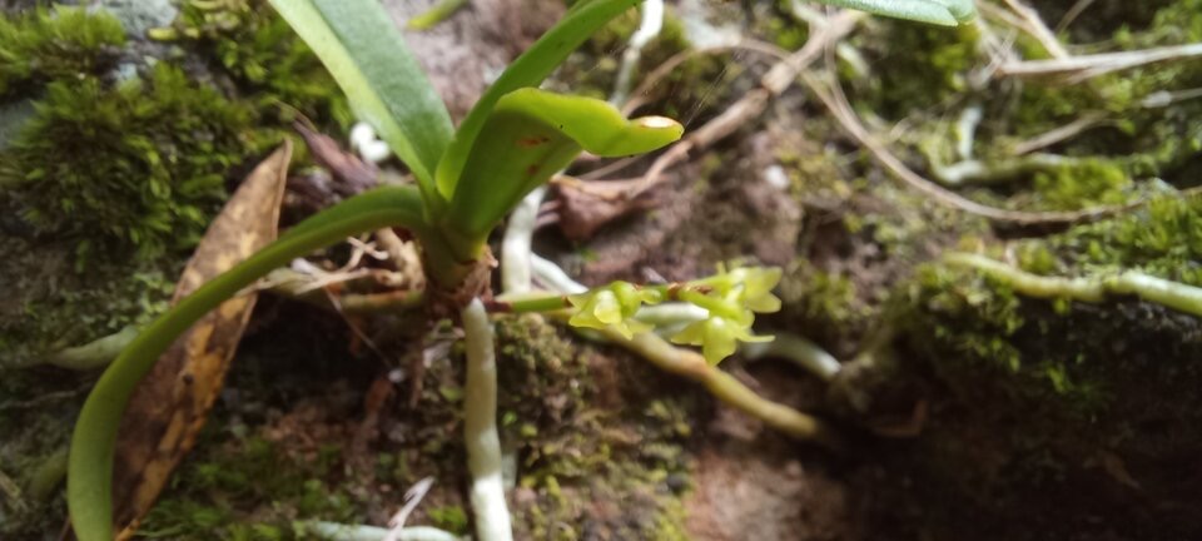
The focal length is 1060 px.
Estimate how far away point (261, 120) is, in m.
0.207
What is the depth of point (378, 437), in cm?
19.8
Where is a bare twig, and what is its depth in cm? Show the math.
Pixel: (937, 190)
Edges: (805, 82), (1140, 206)
Span in the image = sqrt((1140 - 805)**2 + (206 - 82)**2) = 357 px
Actual span ~ 7.8 cm
Depth = focal length * actual span / span in the image = 1060 * 7.8 / 357 = 23.2 cm
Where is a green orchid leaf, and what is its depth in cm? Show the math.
Pixel: (540, 150)
Edges: (442, 223), (672, 120)
Span in the image = sqrt((672 - 442)**2 + (223 - 120)**2) = 252 px
Actual span ~ 3.6 cm
Depth = focal length * actual span / span in the image = 1060 * 3.6 / 252 = 15.1 cm
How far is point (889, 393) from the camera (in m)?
0.212
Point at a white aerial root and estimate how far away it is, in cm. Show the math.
Pixel: (520, 243)
Edges: (508, 292), (536, 188)
Span in the image = sqrt((536 - 508)**2 + (292 - 188)**2) = 108 px
Actual span ~ 2.1 cm
Depth = focal length * actual span / span in the image = 1060 * 2.1 / 108 = 20.6 cm
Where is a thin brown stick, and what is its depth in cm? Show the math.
Pixel: (748, 99)
Edges: (627, 197), (863, 14)
Span in the image = sqrt((863 - 627)**2 + (197 - 14)**2) = 299 px
Actual span ~ 6.7 cm
Depth = focal length * actual span / span in the image = 1060 * 6.7 / 299 = 23.8 cm
